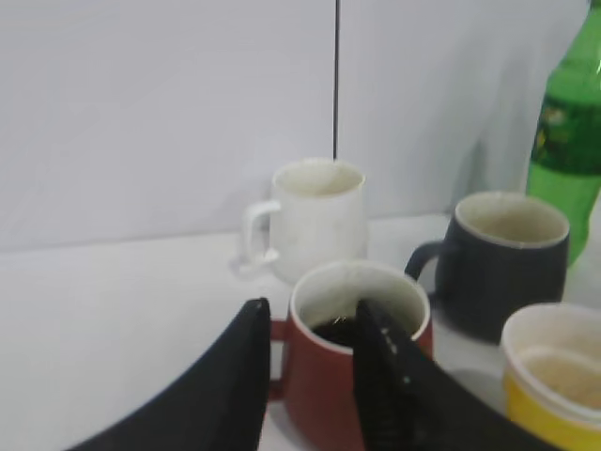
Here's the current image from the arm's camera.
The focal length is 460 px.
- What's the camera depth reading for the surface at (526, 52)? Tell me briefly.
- The surface at (526, 52) lies at roughly 44.9 cm from the camera.
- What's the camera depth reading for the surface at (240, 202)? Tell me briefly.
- The surface at (240, 202) lies at roughly 47.7 cm from the camera.
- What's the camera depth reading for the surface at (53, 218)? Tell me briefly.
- The surface at (53, 218) lies at roughly 45.5 cm from the camera.
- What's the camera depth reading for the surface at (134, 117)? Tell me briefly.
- The surface at (134, 117) lies at roughly 42.2 cm from the camera.
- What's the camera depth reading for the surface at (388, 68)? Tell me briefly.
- The surface at (388, 68) lies at roughly 43.4 cm from the camera.
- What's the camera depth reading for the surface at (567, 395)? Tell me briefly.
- The surface at (567, 395) lies at roughly 24.5 cm from the camera.
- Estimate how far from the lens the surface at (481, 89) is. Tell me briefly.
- Along the camera's viewing axis, the surface at (481, 89) is 46.0 cm out.
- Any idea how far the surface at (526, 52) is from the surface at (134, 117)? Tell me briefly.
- Measured point to point, the surface at (526, 52) and the surface at (134, 117) are 37.5 cm apart.
